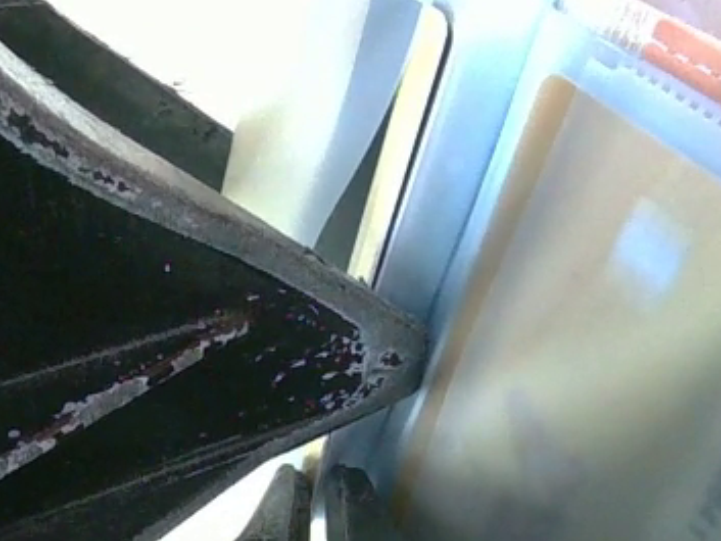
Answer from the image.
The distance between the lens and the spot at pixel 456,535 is 12.1 cm.
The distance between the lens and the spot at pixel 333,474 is 13.6 cm.
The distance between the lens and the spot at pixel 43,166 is 7.6 cm.
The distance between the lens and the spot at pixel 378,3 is 12.7 cm.
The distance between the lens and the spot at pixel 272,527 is 11.0 cm.
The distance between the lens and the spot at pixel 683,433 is 8.9 cm.
